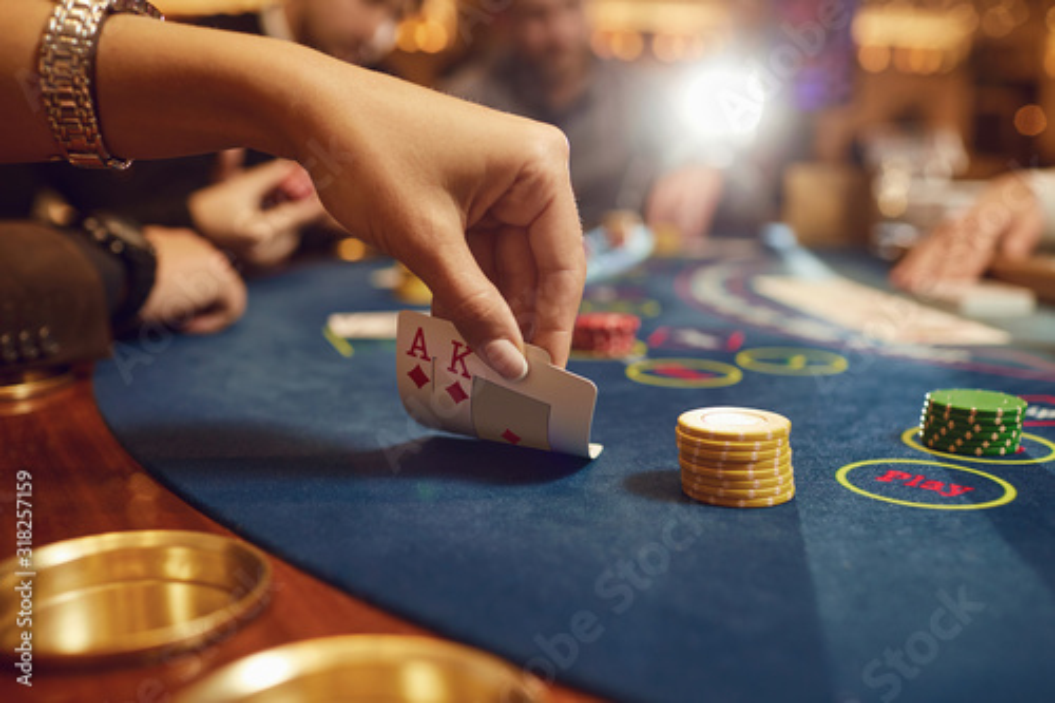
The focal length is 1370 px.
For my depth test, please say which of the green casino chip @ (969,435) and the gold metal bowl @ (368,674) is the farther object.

the green casino chip

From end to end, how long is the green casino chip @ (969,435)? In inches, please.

1.5 in

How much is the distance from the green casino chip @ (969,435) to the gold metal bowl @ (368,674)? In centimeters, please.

28.0 cm

